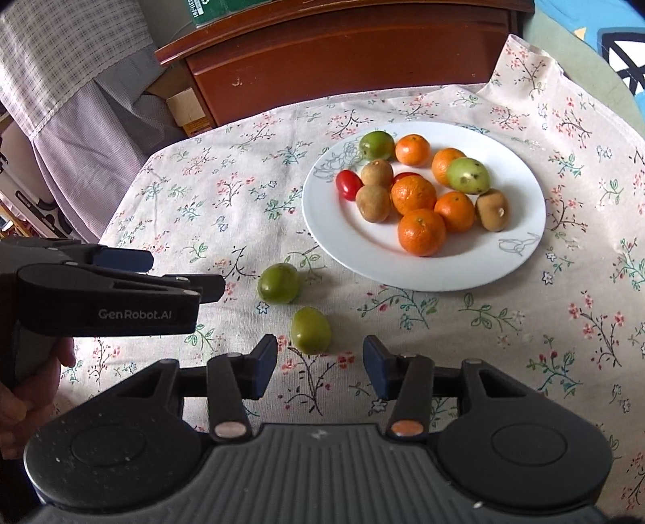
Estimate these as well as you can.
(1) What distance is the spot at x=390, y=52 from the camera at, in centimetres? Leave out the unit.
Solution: 29.3
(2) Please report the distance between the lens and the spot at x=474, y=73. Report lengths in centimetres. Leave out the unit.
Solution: 29.2
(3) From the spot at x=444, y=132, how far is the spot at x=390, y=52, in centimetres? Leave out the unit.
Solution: 13.9
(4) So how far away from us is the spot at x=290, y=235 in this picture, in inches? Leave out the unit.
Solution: 9.7
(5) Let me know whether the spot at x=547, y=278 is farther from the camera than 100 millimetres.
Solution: Yes
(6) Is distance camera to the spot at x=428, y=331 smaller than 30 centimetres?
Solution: Yes
